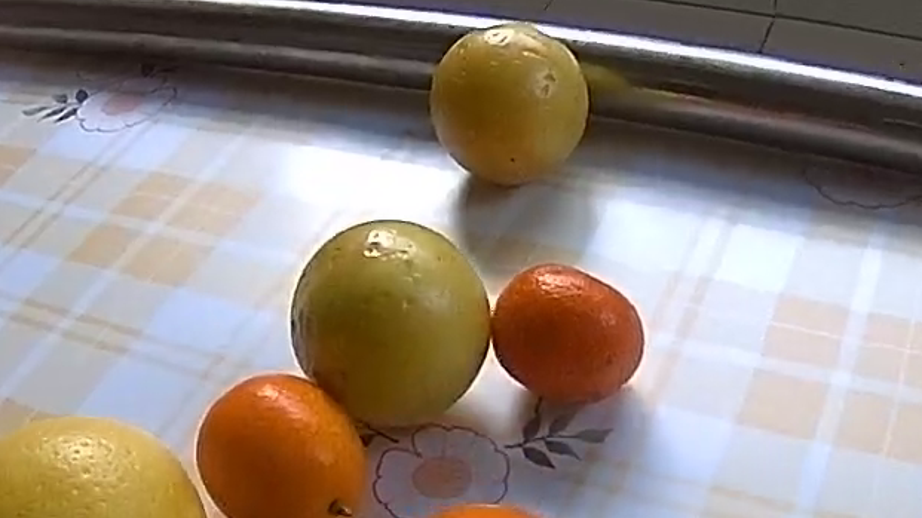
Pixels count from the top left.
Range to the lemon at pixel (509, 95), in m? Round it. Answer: Roughly 0.31m.
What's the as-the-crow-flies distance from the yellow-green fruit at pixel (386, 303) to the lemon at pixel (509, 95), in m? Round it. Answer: Roughly 0.10m.
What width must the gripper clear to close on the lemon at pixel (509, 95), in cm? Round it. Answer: Roughly 5cm.
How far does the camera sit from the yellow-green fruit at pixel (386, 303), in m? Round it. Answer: Roughly 0.24m.
